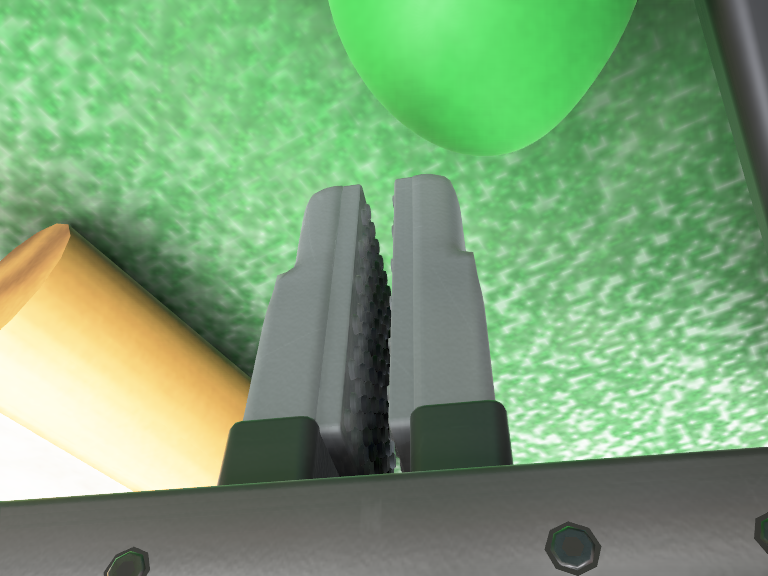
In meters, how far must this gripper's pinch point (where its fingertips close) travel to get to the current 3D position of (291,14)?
0.069

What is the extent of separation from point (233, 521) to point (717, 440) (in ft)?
0.861

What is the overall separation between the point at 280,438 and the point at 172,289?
15.7 cm

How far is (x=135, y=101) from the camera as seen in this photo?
0.175 metres

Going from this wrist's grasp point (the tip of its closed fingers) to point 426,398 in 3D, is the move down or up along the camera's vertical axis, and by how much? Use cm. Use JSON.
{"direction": "down", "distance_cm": 2.0}

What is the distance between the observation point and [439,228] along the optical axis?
4.12 inches

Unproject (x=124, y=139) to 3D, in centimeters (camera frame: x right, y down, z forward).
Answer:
(-7.2, -4.1, 18.3)

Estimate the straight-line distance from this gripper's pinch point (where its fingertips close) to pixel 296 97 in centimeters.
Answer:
6.5

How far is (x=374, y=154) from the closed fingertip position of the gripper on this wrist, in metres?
0.061

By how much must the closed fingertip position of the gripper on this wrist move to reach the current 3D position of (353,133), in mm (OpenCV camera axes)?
(-11, -36, 48)

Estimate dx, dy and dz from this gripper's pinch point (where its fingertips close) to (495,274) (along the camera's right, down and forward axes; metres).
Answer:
(0.034, 0.002, 0.083)

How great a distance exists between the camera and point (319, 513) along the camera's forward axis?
66mm

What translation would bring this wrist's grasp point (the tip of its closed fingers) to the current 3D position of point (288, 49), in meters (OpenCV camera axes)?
(-0.026, -0.053, 0.032)

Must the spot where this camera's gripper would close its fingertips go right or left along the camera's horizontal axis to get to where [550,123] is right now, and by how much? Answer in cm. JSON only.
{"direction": "right", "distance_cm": 2.8}

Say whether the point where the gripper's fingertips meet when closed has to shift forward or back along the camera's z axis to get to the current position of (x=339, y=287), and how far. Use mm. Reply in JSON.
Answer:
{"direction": "back", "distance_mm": 31}

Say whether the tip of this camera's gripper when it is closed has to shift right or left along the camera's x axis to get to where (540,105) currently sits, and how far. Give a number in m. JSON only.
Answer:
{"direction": "right", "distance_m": 0.024}

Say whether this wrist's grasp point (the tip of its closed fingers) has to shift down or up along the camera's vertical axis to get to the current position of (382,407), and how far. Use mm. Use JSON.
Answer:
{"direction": "down", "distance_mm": 26}

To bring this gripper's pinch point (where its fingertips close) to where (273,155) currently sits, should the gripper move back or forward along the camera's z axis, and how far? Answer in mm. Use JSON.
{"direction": "forward", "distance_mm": 54}

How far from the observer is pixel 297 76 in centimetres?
16.8

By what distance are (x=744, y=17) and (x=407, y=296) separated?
8.5 cm
